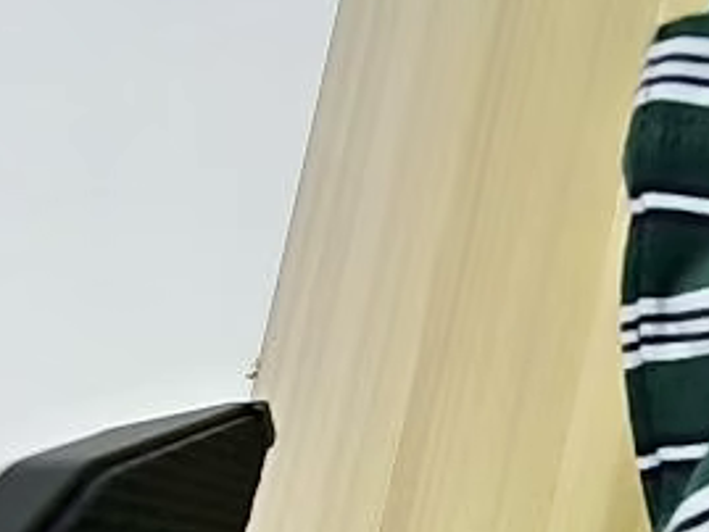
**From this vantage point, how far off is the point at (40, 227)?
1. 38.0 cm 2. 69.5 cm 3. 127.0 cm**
2

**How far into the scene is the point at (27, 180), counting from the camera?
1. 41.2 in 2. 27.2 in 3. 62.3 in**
2

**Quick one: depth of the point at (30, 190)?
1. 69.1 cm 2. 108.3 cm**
1

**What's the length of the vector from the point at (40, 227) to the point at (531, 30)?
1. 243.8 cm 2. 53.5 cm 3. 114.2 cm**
2

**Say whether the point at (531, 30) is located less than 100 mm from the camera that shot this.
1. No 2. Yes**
1

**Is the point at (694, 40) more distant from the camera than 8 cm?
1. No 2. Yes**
2

